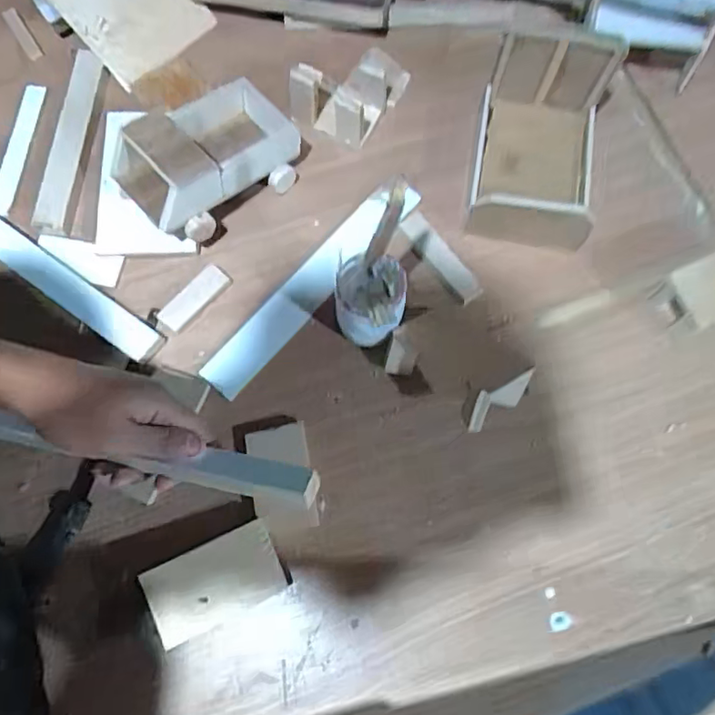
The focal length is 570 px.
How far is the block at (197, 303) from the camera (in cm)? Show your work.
Opposite edges: (160, 329), (223, 270)
Physical span: about 8.9 cm
Span in pixels = sqrt((223 - 160)^2 + (329 - 270)^2) = 86 px
Distance from the camera = focal length * physical span / span in pixels = 570 * 8.9 / 86 = 59.0 cm
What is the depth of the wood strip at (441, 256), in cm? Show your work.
Opposite edges: (405, 218), (475, 299)
Physical span: about 11.2 cm
Span in pixels = sqrt((475 - 405)^2 + (299 - 218)^2) = 107 px
Distance from the camera = focal length * physical span / span in pixels = 570 * 11.2 / 107 = 59.7 cm
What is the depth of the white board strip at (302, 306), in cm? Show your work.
Opposite edges: (387, 202), (212, 385)
Physical span: about 26.3 cm
Span in pixels = sqrt((387 - 212)^2 + (385 - 202)^2) = 253 px
Distance from the camera = focal length * physical span / span in pixels = 570 * 26.3 / 253 = 59.3 cm
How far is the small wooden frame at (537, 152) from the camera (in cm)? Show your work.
Opposite edges: (564, 28), (520, 243)
Physical span: about 22.6 cm
Span in pixels = sqrt((564 - 520)^2 + (243 - 28)^2) = 219 px
Distance from the camera = focal length * physical span / span in pixels = 570 * 22.6 / 219 = 58.8 cm
